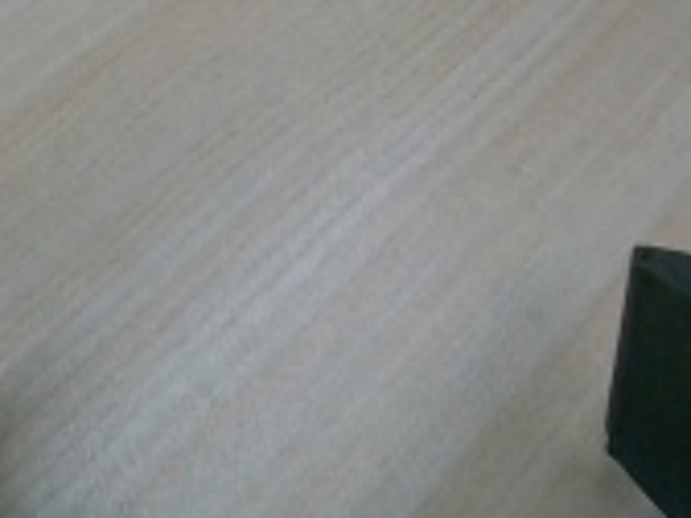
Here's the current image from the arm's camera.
camera range to the spot at pixel (495, 474) - 11.3 cm
Euclidean the spot at pixel (577, 10)–the spot at pixel (454, 84) - 2.8 cm
camera range to the spot at pixel (512, 306) - 12.6 cm
